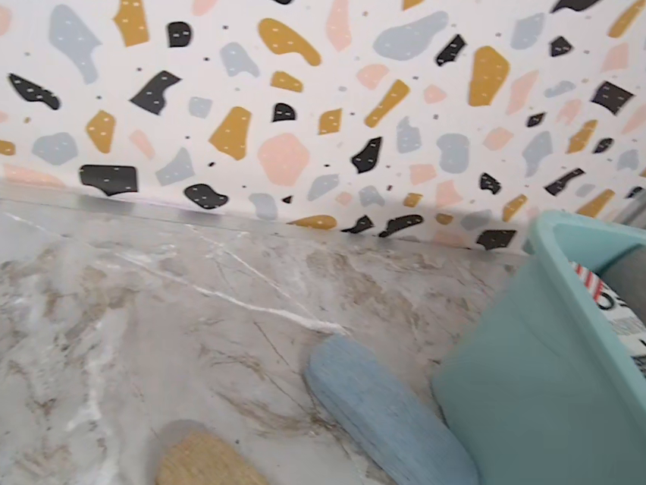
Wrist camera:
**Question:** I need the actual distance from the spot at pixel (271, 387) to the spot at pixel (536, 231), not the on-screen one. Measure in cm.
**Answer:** 22.5

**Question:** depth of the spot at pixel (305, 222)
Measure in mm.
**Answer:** 607

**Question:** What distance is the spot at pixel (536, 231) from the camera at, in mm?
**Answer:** 390

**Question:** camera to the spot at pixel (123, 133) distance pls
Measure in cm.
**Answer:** 46.1

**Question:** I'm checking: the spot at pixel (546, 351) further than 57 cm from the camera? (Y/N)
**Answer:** N

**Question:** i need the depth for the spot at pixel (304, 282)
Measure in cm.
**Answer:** 51.2

